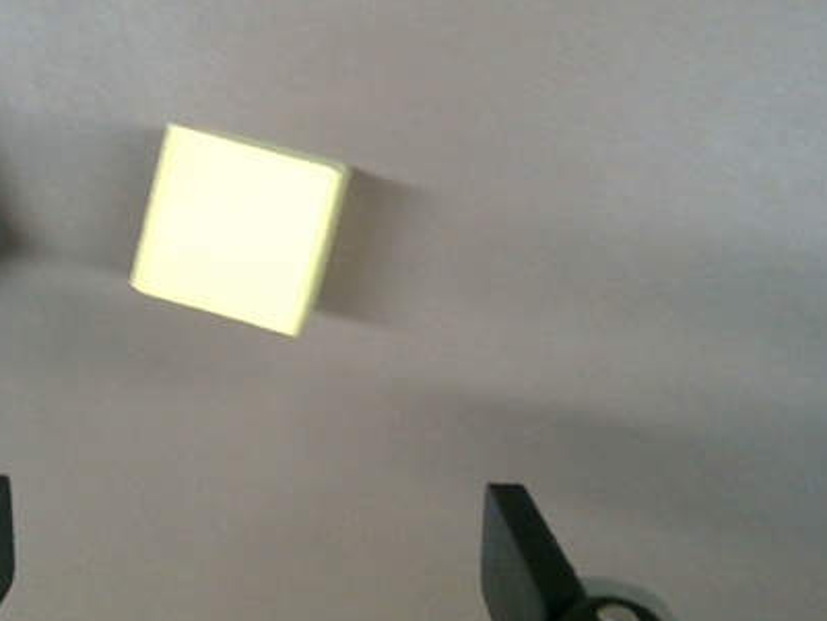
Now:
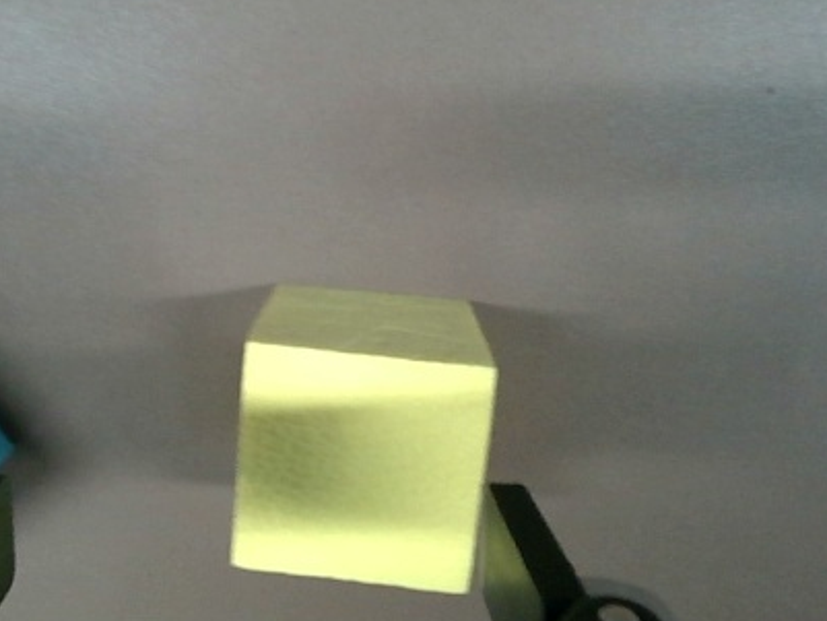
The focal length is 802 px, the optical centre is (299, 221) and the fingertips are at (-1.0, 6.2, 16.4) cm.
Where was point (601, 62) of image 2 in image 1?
[474, 5]
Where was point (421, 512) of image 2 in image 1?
[272, 269]
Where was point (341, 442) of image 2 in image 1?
[225, 210]
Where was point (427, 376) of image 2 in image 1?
[293, 170]
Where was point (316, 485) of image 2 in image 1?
[202, 238]
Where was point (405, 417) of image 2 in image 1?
[272, 199]
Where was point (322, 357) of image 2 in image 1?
[221, 146]
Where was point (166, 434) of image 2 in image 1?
[108, 233]
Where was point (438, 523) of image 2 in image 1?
[282, 278]
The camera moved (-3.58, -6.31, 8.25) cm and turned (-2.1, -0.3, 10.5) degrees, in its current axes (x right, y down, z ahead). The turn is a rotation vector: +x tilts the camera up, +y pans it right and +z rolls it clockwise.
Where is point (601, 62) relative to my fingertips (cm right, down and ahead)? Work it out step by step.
In image 1: (474, 5)
Lens distortion: small
With the camera's turn undone = (474, 5) rotated by (2.1, 0.3, -10.5) degrees = (435, -56)
Disparity in x = 435 - 601 = -166 px
Pixels from centre = 435 - 299 = 136 px
Depth = (focal length × move right - pixels from centre × move ahead) / disparity = (802 × (-3.58) - 136 × 8.25) / (-166) = (-2871.16 - 1122) / (-166) = -3993.16 / (-166) = 24.1 cm
Right of the camera = (x - centre x) × depth / focal length = (601 - 299) × 24.1 / 802 = 9.1 cm
Down from the camera = (y - centre y) × depth / focal length = (62 - 221) × 24.1 / 802 = -4.8 cm
From the fingertips = (right, down, depth) - fingertips = (9.1, -4.8, 24.1) - (-1.0, 6.2, 16.4) = (10.1, -11.0, 7.7) cm
If I closed now, would that point be between the fingertips? no
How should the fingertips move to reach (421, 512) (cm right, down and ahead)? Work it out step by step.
In image 1: (272, 269)
Lens distortion: small
With the camera's turn undone = (272, 269) rotated by (2.1, 0.3, -10.5) degrees = (283, 243)
Disparity in y = 243 - 512 = -269 px
Pixels from centre = 243 - 221 = 22 px
Depth = (focal length × move down - pixels from centre × move ahead) / disparity = (802 × (-6.31) - 22 × 8.25) / (-269) = (-5060.62 - 181.5) / (-269) = -5242.12 / (-269) = 19.5 cm
Right of the camera = (x - centre x) × depth / focal length = (421 - 299) × 19.5 / 802 = 3.0 cm
Down from the camera = (y - centre y) × depth / focal length = (512 - 221) × 19.5 / 802 = 7.1 cm
From the fingertips = (right, down, depth) - fingertips = (3.0, 7.1, 19.5) - (-1.0, 6.2, 16.4) = (4.0, 0.9, 3.1) cm
If I closed now, would that point be between the fingertips? no
